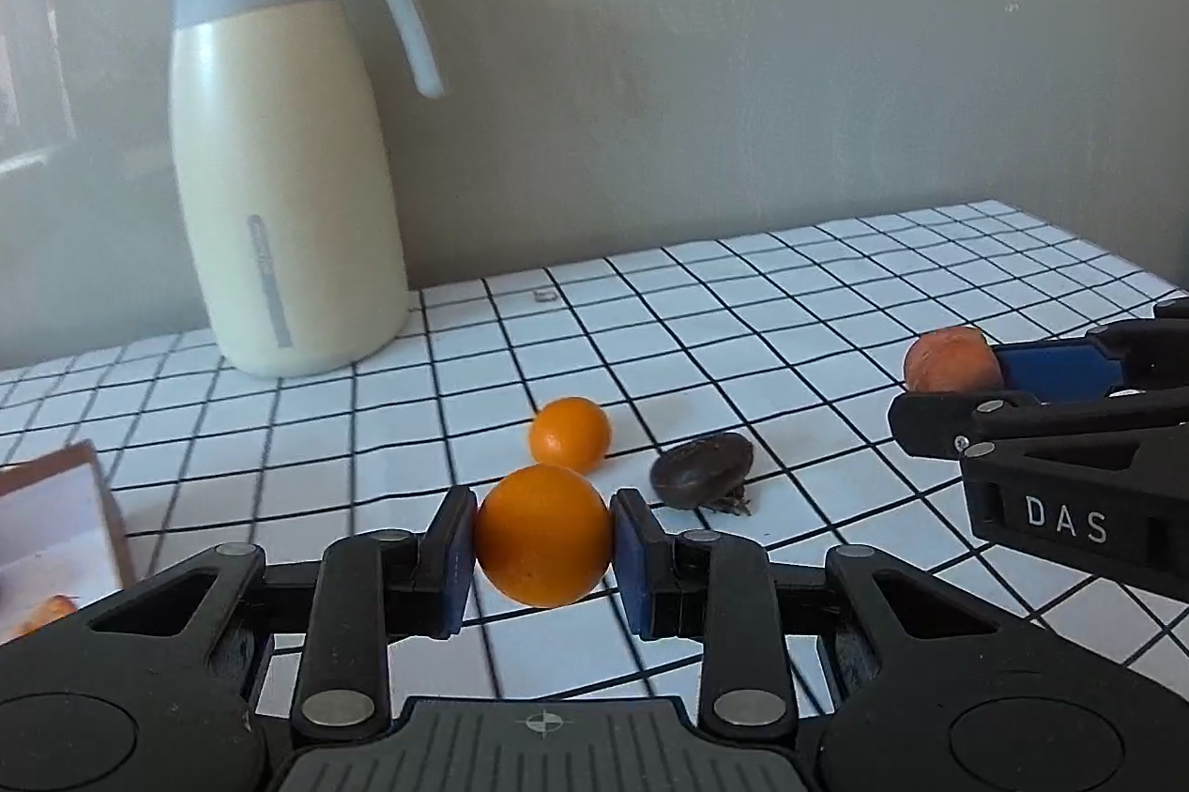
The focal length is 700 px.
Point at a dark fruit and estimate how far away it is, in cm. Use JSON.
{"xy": [702, 467], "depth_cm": 26.9}
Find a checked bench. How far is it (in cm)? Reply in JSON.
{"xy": [779, 290], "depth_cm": 46.7}
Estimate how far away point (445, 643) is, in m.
0.231
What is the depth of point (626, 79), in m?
0.511
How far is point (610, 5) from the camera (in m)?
0.486
